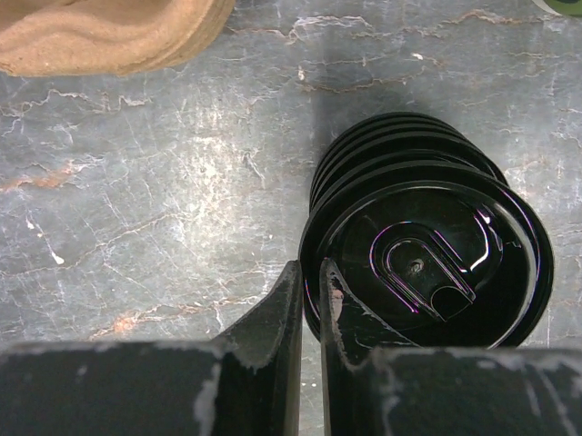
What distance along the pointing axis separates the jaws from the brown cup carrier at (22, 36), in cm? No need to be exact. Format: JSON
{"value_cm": 4}

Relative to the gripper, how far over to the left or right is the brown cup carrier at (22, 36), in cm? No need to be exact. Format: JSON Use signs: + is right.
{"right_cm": -9}

